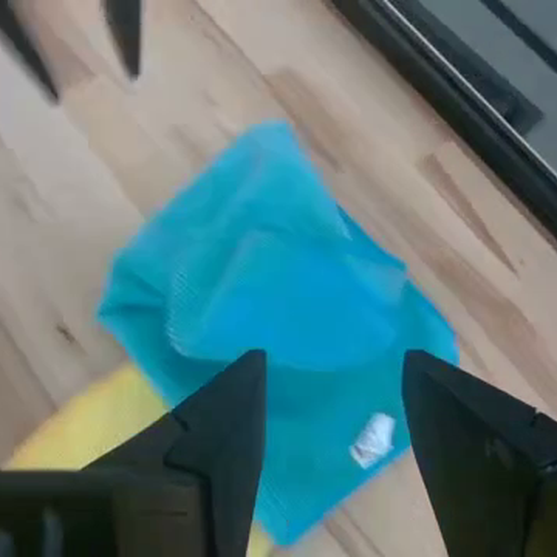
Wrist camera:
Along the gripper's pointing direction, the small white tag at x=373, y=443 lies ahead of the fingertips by 12 cm.
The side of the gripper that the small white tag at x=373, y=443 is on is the right.
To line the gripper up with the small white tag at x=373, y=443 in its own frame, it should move 3 cm to the right and 12 cm down.
